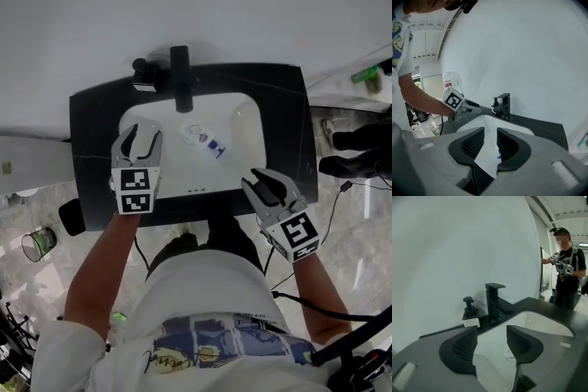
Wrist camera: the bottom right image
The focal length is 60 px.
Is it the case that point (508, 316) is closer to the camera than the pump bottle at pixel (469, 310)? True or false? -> false
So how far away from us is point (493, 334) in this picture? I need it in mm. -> Estimated at 243 mm.
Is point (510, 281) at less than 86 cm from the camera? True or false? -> true
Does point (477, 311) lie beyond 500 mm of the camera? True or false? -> false
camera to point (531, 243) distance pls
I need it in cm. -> Close to 41.3 cm.
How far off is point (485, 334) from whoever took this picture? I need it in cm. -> Depth: 22.9 cm.
